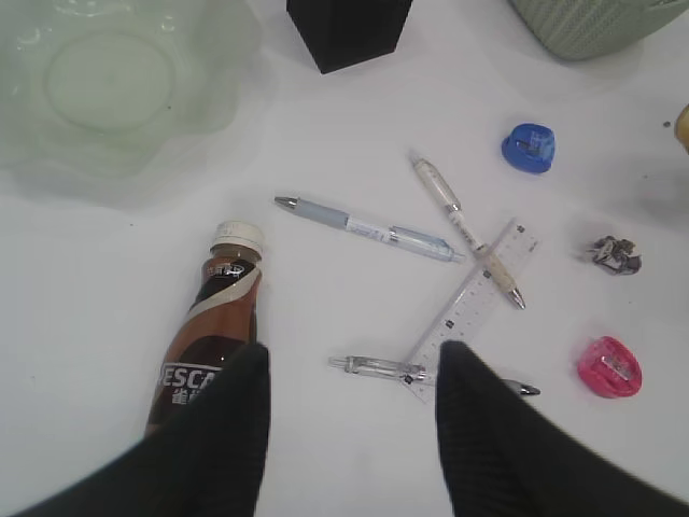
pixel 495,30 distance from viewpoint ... 49 centimeters
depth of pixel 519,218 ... 43 centimeters
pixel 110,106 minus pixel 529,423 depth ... 31 centimeters
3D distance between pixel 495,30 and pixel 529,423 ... 48 centimeters
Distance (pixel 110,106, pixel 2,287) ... 15 centimeters
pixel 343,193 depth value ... 41 centimeters
